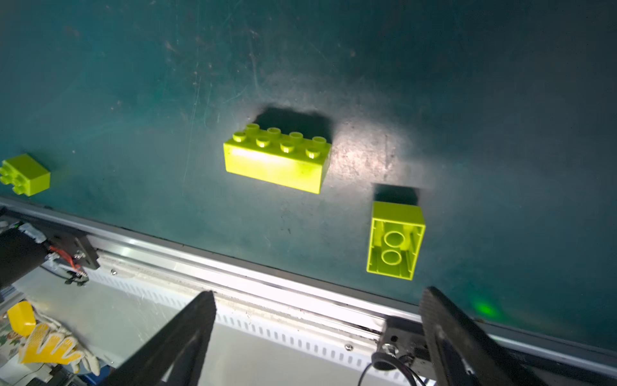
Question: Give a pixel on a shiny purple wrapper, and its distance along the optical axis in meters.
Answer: I can't find the shiny purple wrapper in this picture.

